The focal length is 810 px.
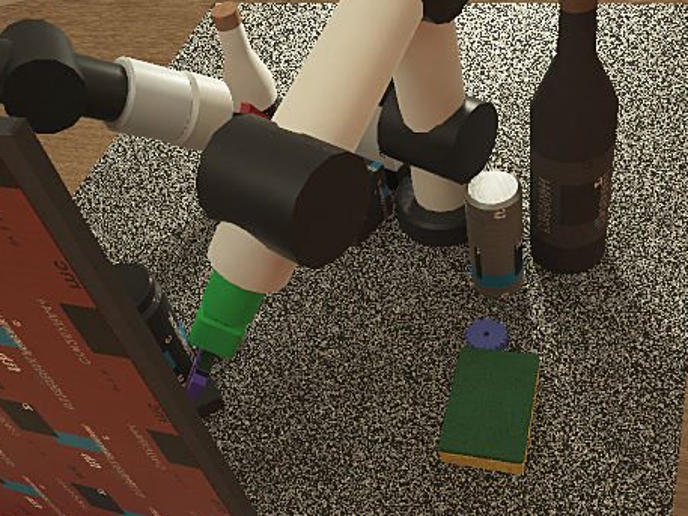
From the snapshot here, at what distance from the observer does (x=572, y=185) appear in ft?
2.474

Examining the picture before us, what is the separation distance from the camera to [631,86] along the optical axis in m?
1.029

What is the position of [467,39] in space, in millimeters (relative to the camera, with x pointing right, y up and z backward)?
(173, 306, -1164)

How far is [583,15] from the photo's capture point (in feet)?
2.155

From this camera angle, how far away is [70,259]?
268 mm

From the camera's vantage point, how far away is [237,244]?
0.572 metres

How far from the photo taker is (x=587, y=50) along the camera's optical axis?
0.679 m

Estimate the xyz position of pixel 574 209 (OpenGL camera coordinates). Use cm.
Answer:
(21.7, 4.5, -77.5)

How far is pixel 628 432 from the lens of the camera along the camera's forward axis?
708mm

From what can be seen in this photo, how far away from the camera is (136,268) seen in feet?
2.514

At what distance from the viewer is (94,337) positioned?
30.5cm

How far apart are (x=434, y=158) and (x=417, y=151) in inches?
0.81

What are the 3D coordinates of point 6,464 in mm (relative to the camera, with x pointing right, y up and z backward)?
(-199, -121, -461)
